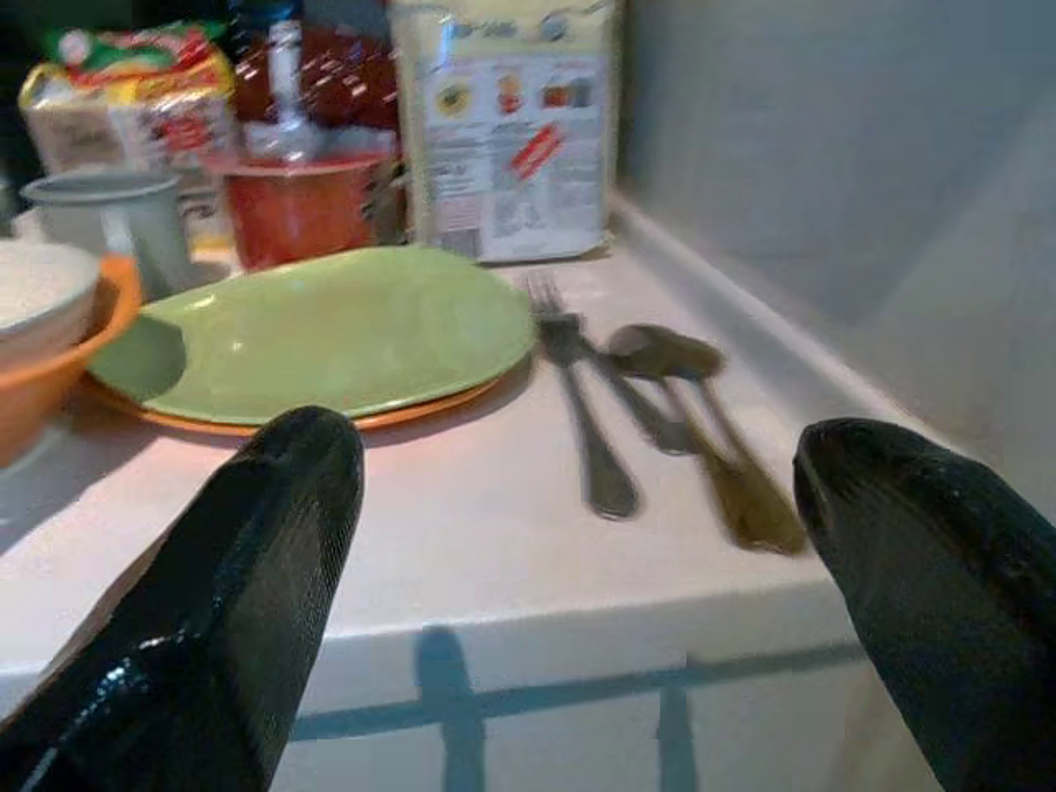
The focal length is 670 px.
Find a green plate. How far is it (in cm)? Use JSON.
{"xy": [372, 330], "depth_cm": 38.4}
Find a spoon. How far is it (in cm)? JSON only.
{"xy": [761, 518], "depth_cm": 24.7}
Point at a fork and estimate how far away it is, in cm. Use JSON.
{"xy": [611, 490], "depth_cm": 26.1}
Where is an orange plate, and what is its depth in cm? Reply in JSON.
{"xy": [408, 413], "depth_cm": 27.8}
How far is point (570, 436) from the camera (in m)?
0.296
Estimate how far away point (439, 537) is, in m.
0.238
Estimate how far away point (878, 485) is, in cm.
8.0
